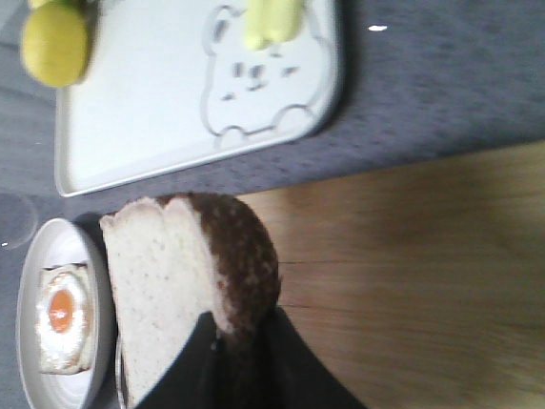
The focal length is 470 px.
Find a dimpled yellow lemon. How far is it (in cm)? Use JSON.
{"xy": [54, 35], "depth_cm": 46.1}
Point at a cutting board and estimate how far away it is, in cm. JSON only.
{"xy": [413, 264], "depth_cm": 19.9}
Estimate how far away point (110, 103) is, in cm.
46.2
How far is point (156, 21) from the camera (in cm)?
40.8
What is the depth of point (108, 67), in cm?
47.0
